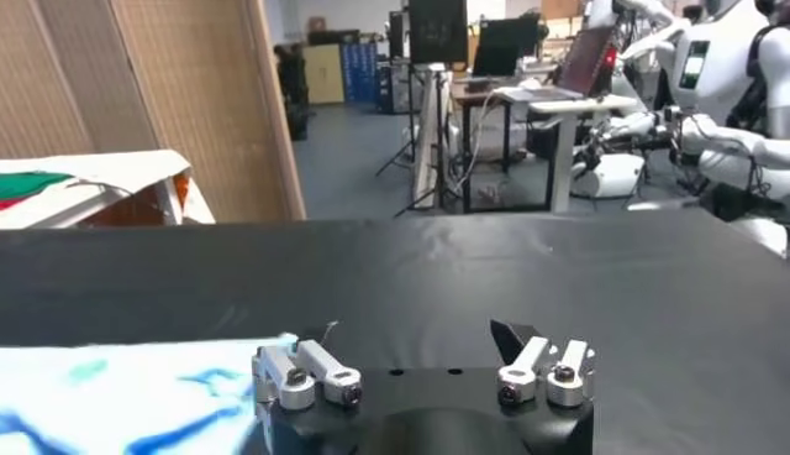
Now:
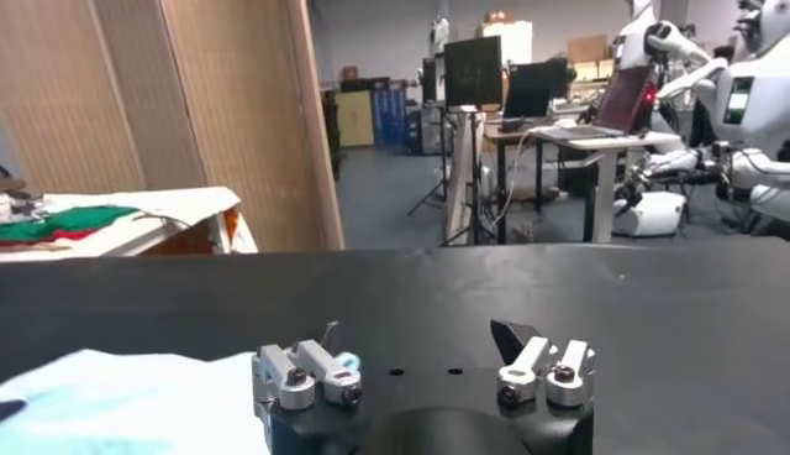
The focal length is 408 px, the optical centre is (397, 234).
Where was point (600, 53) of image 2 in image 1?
[574, 9]
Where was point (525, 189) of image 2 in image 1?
[493, 150]
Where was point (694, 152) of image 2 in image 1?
[651, 116]
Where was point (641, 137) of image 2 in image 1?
[599, 101]
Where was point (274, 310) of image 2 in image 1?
[200, 287]
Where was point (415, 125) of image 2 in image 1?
[386, 82]
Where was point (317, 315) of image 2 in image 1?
[243, 292]
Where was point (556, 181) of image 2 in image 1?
[524, 141]
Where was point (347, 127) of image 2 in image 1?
[316, 83]
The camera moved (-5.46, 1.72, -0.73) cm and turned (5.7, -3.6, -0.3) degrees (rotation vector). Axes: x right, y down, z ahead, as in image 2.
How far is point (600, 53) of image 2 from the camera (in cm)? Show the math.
Match in image 1: (574, 9)
Lens distortion: small
With the camera's turn undone = (574, 9) rotated by (-5.7, 3.6, 0.3) degrees = (597, 55)
Parallax in x = 597 − 600 = -3 px, too small to triangulate
Depth ≈ 599.7 cm
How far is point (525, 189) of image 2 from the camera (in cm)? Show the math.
Match in image 1: (493, 150)
Lens distortion: small
With the camera's turn undone = (493, 150) rotated by (-5.7, 3.6, 0.3) degrees = (519, 191)
Parallax in x = 519 − 525 = -6 px, too small to triangulate
Depth ≈ 366.7 cm
